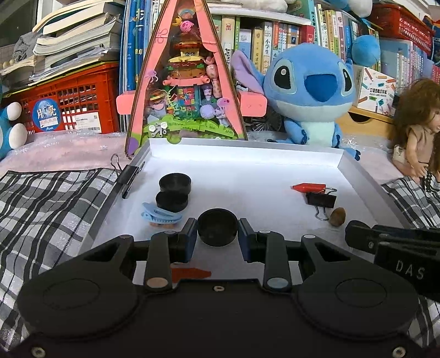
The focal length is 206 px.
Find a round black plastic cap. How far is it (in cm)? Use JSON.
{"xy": [217, 230], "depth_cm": 16.0}
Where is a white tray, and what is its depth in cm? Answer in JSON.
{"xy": [247, 149], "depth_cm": 26.9}
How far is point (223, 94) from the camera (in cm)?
24.1
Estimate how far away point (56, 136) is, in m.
0.313
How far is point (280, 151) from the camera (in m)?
0.270
